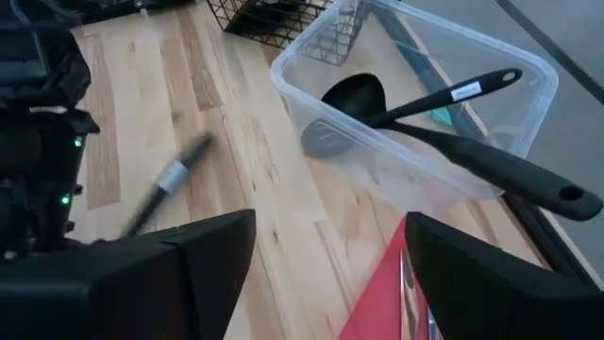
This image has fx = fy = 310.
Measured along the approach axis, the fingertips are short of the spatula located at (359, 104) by 14 inches.
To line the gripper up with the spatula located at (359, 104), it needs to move 3 inches right.
